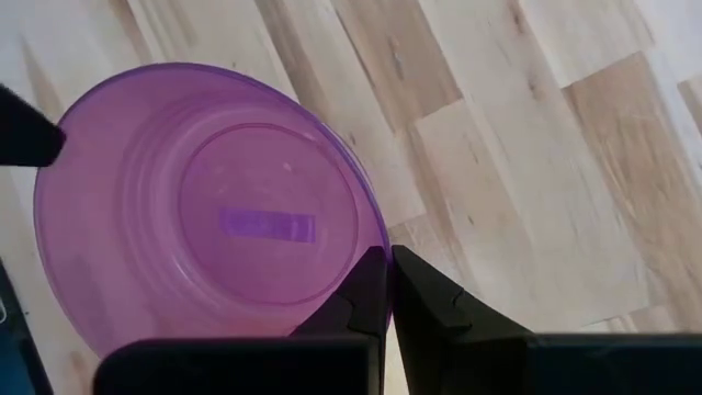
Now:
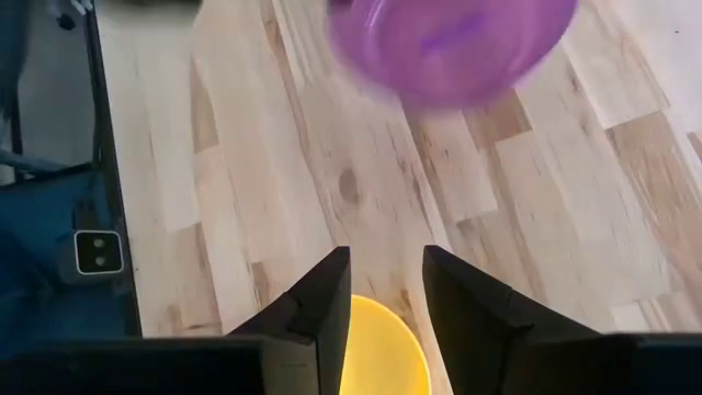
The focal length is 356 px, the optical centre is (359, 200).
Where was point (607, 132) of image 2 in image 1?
[565, 91]
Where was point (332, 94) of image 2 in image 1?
hidden
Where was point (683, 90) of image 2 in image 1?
[675, 15]
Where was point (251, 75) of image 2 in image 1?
[100, 54]
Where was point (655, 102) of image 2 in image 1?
[632, 39]
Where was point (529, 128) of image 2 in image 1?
[459, 97]
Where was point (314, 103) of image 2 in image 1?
hidden
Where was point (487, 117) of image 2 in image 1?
[402, 85]
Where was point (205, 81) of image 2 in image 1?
[47, 69]
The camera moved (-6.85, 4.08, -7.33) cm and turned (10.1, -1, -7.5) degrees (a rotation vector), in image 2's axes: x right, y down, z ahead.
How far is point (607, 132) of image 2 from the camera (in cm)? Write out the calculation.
Same point in image 1: (565, 91)
Lens distortion: small
Corrected for the turn = (565, 91) rotated by (-10.1, 1, 7.5) degrees = (575, 183)
Parallax in y = 183 - 132 = 51 px
Pixels from centre = 183 - 200 = -17 px
Depth = (focal length * move down - pixels from centre * move ahead) / parallax = (356 * 4.08 - (-17) * (-7.33)) / 51 = (1452.48 - 124.61) / 51 = 1327.87 / 51 = 26.0 cm
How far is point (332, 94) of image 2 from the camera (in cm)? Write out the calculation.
Same point in image 1: hidden, so can't triangulate
Estimated depth: about 32.8 cm
